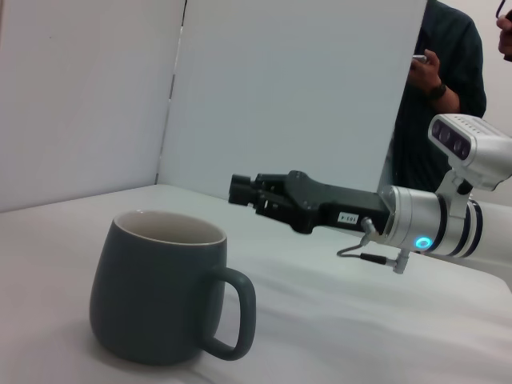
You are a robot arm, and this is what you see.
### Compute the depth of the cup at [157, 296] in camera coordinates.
approx. 12.4 in

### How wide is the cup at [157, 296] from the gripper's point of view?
approx. 4.4 in

